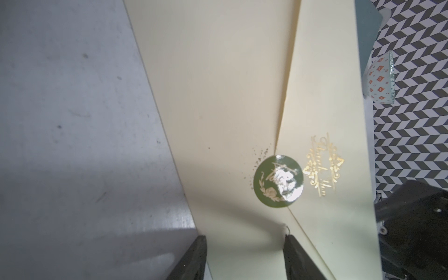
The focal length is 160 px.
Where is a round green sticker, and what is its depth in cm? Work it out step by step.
Pixel: (279, 175)
Opposite edges: (278, 155), (278, 207)
Span in pixels = 207 - 155 = 52 px
True span ≈ 3.1 cm
Distance = focal length · true span / span in pixels = 160 · 3.1 / 52 = 9.5 cm
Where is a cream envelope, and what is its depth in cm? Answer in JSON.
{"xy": [217, 48], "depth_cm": 8.2}
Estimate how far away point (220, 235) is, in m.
0.098
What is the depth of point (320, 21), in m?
0.079
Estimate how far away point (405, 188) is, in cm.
11.7
